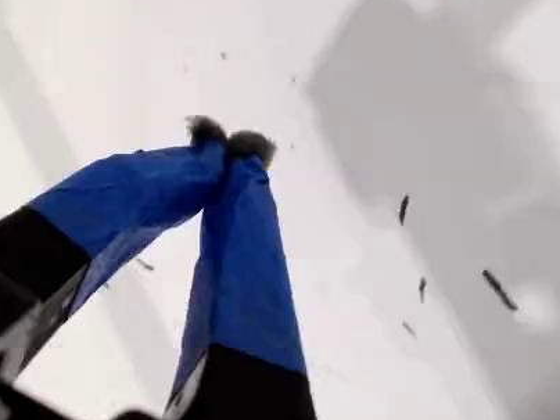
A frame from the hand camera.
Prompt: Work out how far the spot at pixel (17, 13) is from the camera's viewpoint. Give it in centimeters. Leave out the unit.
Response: 40.0

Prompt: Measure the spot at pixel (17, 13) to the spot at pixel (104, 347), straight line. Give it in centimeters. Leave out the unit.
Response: 20.9

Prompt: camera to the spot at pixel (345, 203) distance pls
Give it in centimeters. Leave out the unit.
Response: 27.6

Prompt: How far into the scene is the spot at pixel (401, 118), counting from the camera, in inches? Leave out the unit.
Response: 10.1

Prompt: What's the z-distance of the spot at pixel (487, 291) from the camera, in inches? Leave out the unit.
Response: 9.7

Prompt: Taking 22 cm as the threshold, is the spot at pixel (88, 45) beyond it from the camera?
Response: Yes.

